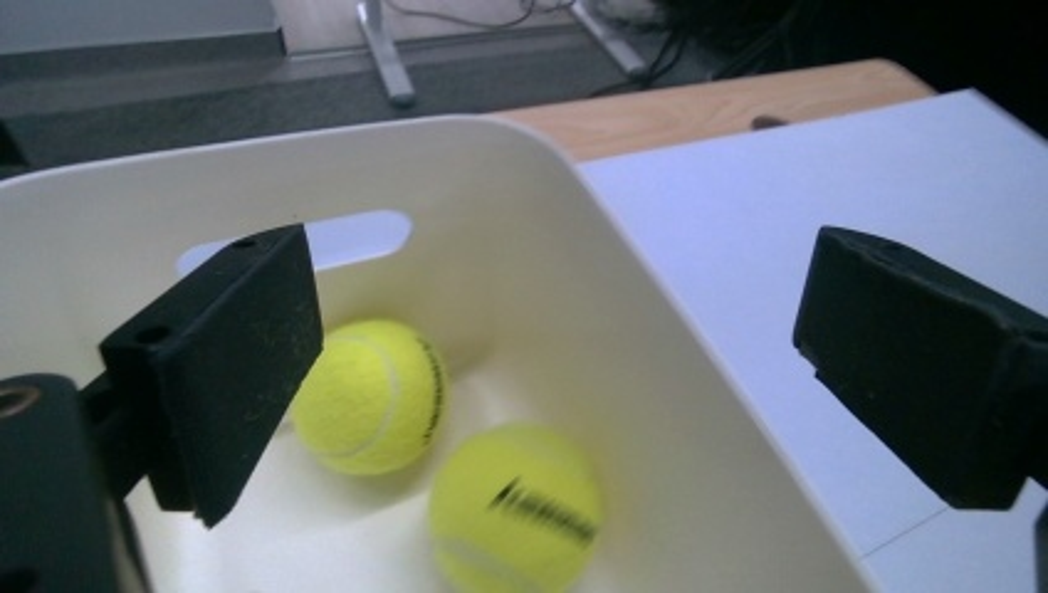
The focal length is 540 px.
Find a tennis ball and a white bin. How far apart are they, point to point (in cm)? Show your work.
Tennis ball: at (369, 399), depth: about 20.7 cm
White bin: at (515, 277), depth: about 23.3 cm
Difference across the image: about 7.4 cm
Depth difference = 23.3 - 20.7 = 2.6 cm
Straight-line distance = sqrt(difference across the image^2 + depth difference^2) = sqrt(7.4^2 + 2.6^2) = 7.8 cm
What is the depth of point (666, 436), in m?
0.168
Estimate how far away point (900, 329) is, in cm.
7.5
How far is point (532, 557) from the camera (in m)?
0.190
